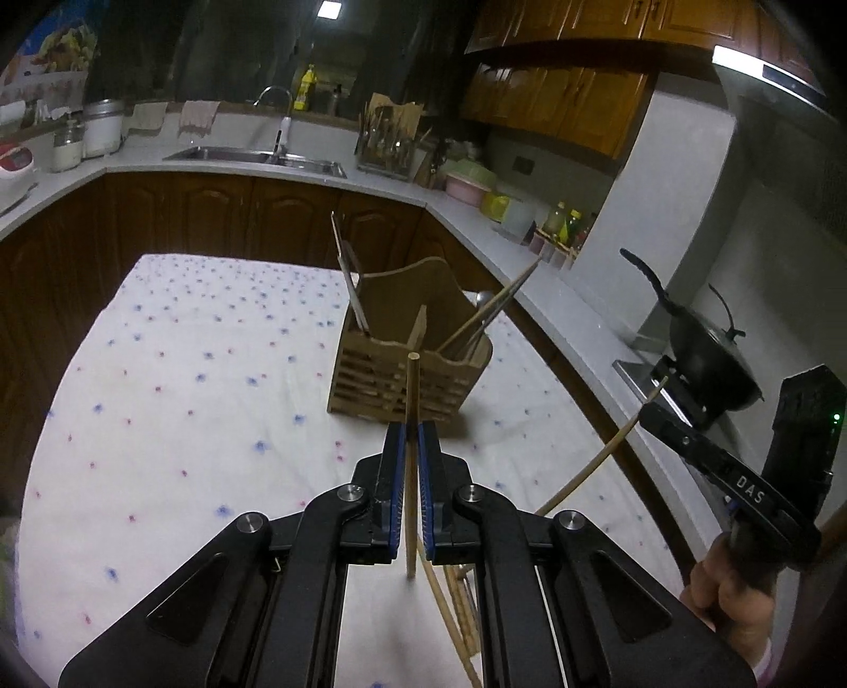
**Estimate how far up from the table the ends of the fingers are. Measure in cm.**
18.4 cm

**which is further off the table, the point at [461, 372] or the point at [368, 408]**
the point at [461, 372]

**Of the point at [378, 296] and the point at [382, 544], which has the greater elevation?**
the point at [382, 544]

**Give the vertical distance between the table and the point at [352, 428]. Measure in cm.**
0.0 cm

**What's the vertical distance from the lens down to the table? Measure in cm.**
28.5 cm

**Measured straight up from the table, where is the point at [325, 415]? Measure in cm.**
0.0 cm

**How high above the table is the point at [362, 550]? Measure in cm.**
20.6 cm

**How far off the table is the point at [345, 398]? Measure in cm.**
2.5 cm

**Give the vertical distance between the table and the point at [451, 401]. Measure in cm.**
5.7 cm

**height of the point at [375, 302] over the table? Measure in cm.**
11.4 cm

